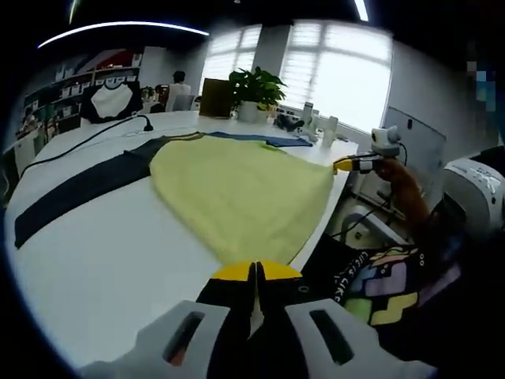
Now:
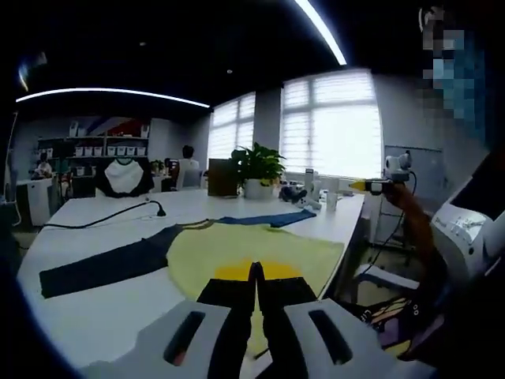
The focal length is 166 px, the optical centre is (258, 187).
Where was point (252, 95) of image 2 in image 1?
[258, 27]
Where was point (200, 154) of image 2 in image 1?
[193, 81]
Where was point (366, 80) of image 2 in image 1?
[384, 41]
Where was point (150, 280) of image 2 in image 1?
[128, 192]
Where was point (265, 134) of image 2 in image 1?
[266, 65]
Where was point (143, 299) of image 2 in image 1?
[116, 214]
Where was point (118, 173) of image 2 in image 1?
[106, 98]
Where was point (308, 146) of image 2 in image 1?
[310, 85]
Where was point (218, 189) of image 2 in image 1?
[210, 110]
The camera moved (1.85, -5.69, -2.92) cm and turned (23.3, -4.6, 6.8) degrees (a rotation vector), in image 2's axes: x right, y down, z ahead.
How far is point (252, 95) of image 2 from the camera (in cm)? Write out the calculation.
Match in image 1: (258, 27)
Lens distortion: too large to triangulate
Depth ≈ 328.8 cm
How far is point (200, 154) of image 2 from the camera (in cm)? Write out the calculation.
Match in image 1: (193, 81)
Lens distortion: too large to triangulate
Depth ≈ 465.5 cm
